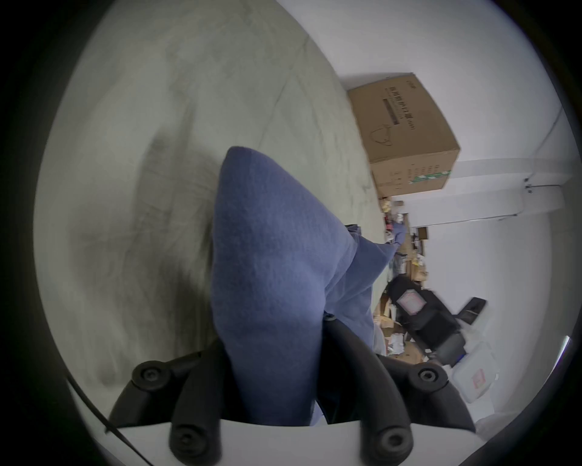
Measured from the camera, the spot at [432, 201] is 88.9 inches away.
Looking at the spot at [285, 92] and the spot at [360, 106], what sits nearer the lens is the spot at [285, 92].
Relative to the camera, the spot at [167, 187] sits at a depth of 2.5 inches.
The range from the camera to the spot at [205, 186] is 3.2 inches.
